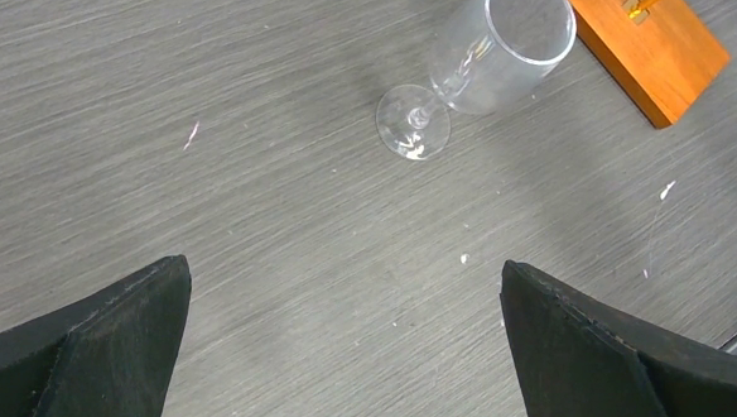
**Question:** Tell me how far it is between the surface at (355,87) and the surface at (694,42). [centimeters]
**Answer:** approx. 36.2 cm

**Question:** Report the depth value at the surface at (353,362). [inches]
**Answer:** approx. 16.4 in

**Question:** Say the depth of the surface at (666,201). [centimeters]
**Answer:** approx. 53.5 cm

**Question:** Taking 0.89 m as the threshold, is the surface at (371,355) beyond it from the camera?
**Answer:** nope

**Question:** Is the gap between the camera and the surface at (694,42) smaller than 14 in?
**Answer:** nope

